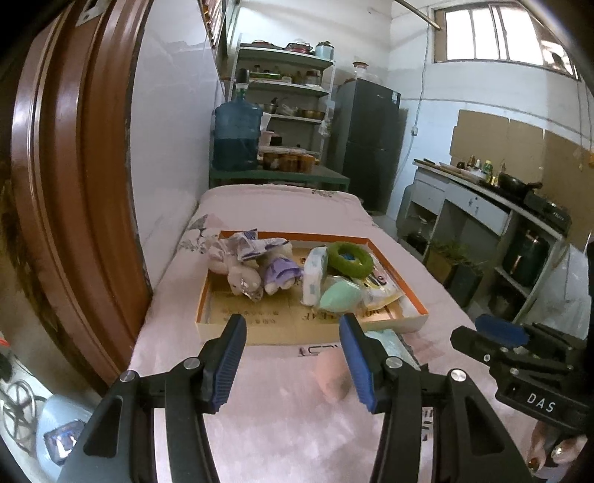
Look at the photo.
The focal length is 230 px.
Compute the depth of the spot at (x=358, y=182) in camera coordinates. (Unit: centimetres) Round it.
About 230 cm from the camera.

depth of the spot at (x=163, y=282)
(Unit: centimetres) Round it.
Depth: 31 cm.

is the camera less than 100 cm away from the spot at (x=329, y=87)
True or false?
false

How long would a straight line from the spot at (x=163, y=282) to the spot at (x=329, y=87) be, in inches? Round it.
Roughly 99 in.

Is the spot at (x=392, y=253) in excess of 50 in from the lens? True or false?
false

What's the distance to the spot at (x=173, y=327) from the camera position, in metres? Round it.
I'd say 0.24 m.

